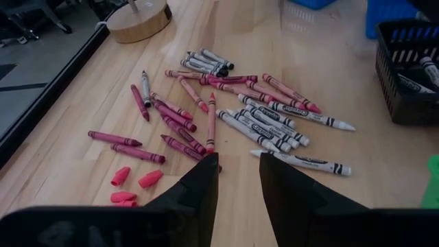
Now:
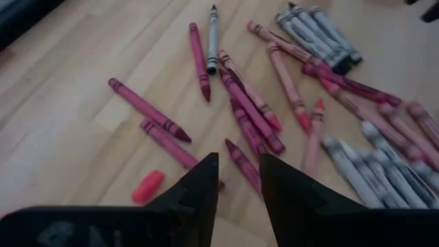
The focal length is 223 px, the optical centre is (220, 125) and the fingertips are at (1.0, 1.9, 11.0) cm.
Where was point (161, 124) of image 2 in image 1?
[123, 143]
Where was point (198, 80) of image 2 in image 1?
[141, 112]
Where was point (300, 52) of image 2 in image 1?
[196, 74]
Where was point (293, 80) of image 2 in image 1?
[195, 90]
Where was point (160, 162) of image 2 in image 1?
[127, 162]
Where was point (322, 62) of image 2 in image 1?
[209, 74]
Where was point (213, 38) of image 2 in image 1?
[145, 87]
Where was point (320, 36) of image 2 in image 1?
[206, 61]
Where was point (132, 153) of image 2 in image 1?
[109, 165]
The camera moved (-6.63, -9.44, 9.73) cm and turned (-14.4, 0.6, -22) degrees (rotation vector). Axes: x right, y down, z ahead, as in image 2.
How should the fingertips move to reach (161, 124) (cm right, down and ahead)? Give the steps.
Same point in image 1: (123, 143)
Lens distortion: small
Without the rotation = (123, 143) rotated by (14.4, -0.6, 22) degrees = (128, 48)
Shift in y = 48 - 124 = -76 px
Pixels from centre = 48 - 125 = -77 px
Depth = (focal length × move down - pixels from centre × move ahead) / shift = (223 × (-9.44) - (-77) × 9.73) / (-76) = (-2105.12 - (-749.21)) / (-76) = -1355.91 / (-76) = 17.8 cm
Right of the camera = (x - centre x) × depth / focal length = (161 - 220) × 17.8 / 223 = -4.7 cm
Down from the camera = (y - centre y) × depth / focal length = (124 - 125) × 17.8 / 223 = -0.1 cm
Offset = (right, down, depth) - fingertips = (-4.7, -0.1, 17.8) - (1.0, 1.9, 11.0) = (-5.7, -2.0, 6.8) cm
Is that point where the fingertips would close? no
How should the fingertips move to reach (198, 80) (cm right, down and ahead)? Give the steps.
Same point in image 1: (141, 112)
Lens distortion: small
Without the rotation = (141, 112) rotated by (14.4, -0.6, 22) degrees = (156, 23)
Shift in y = 23 - 80 = -57 px
Pixels from centre = 23 - 125 = -102 px
Depth = (focal length × move down - pixels from centre × move ahead) / shift = (223 × (-9.44) - (-102) × 9.73) / (-57) = (-2105.12 - (-992.46)) / (-57) = -1112.66 / (-57) = 19.5 cm
Right of the camera = (x - centre x) × depth / focal length = (198 - 220) × 19.5 / 223 = -1.9 cm
Down from the camera = (y - centre y) × depth / focal length = (80 - 125) × 19.5 / 223 = -3.9 cm
Offset = (right, down, depth) - fingertips = (-1.9, -3.9, 19.5) - (1.0, 1.9, 11.0) = (-2.9, -5.8, 8.5) cm
Is that point where the fingertips would close? no
